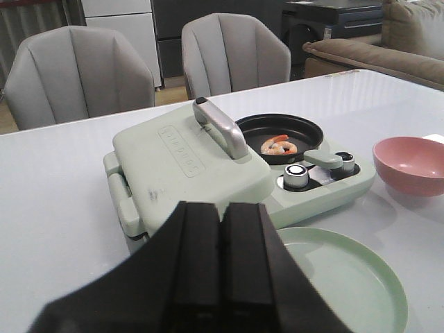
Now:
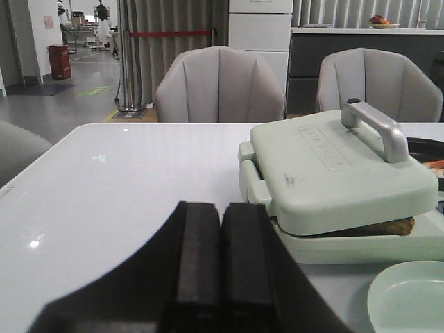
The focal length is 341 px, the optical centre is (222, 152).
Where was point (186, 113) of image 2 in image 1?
[48, 107]
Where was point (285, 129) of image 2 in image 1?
[146, 133]
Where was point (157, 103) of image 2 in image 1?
[9, 103]
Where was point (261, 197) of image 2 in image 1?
[130, 217]
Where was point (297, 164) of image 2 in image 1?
[160, 174]
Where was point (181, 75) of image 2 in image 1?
[31, 66]
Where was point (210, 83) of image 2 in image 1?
[68, 69]
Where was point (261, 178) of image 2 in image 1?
[129, 194]
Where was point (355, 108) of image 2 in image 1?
[203, 109]
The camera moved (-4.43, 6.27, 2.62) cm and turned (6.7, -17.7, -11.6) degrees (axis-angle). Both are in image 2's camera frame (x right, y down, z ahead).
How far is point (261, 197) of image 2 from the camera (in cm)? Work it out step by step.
Match in image 1: (130, 217)
Lens distortion: small
With the camera's turn undone = (130, 217) rotated by (-6.7, 17.7, 11.6) degrees = (221, 247)
Parallax in y = 247 − 197 = 50 px
Pixels from centre = 247 − 152 = 95 px
Depth = (focal length × move down − pixels from centre × move ahead) / parallax = (341 × 6.27 − 95 × 2.62) / 50 = (2138.07 − 248.9) / 50 = 1889.17 / 50 = 37.8 cm
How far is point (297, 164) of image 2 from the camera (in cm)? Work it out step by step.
Match in image 1: (160, 174)
Lens distortion: small
With the camera's turn undone = (160, 174) rotated by (-6.7, 17.7, 11.6) degrees = (258, 212)
Parallax in y = 212 − 164 = 48 px
Pixels from centre = 212 − 152 = 60 px
Depth = (focal length × move down − pixels from centre × move ahead) / parallax = (341 × 6.27 − 60 × 2.62) / 48 = (2138.07 − 157.2) / 48 = 1980.87 / 48 = 41.3 cm
